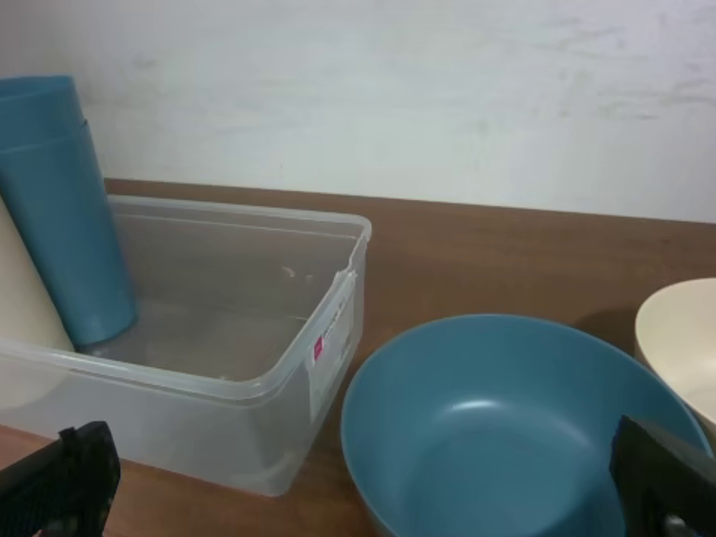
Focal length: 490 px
Question: If someone wants to set a spoon beside the blue cup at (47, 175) on the same side as the gripper, which side, right or left, in the camera's view should they use?
Answer: right

Question: Which half of a non-mirrored copy of this photo contains the blue cup, left or right?
Answer: left

